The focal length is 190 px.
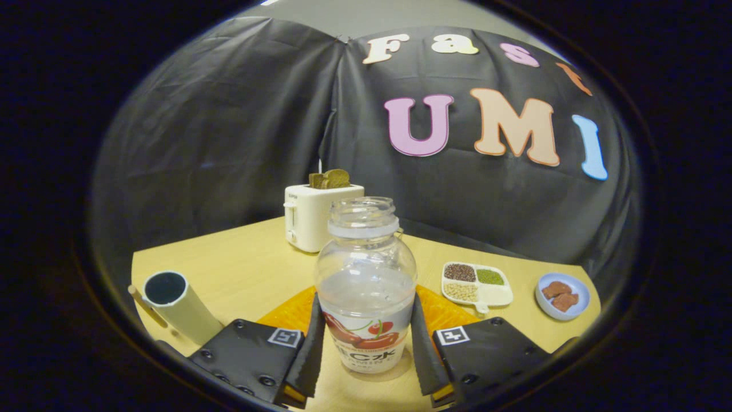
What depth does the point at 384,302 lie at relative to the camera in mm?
91

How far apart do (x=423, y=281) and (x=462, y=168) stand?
1.662ft

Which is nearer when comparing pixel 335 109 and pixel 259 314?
pixel 259 314

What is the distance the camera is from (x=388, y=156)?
829mm

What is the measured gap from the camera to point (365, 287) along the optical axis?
3.68 inches

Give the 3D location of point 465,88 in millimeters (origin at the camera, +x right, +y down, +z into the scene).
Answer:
(385, -584, 520)

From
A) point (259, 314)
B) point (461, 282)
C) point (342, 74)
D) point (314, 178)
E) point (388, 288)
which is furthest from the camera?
point (342, 74)

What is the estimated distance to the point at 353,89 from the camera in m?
0.871

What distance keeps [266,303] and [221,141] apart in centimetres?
83.2

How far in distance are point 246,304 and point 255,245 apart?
271mm

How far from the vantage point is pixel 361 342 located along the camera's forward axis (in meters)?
0.096

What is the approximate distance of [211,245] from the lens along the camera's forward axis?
1.356 feet

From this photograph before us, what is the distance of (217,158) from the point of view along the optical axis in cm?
60.7

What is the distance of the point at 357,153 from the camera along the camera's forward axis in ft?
3.082

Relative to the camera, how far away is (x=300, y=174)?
1.008 metres

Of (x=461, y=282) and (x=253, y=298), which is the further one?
(x=461, y=282)

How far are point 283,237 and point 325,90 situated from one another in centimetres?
103.4

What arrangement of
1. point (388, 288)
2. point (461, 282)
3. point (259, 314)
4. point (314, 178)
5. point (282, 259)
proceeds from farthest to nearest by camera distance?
point (314, 178) > point (282, 259) > point (461, 282) > point (259, 314) > point (388, 288)

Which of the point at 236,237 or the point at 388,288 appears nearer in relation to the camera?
the point at 388,288

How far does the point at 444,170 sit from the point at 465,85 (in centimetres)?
45.3

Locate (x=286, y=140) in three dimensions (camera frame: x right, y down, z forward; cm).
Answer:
(-45.6, -45.3, 87.1)

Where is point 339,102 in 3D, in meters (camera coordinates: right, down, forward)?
(-0.190, -0.772, 0.943)

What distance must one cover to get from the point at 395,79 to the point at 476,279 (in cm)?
99.3
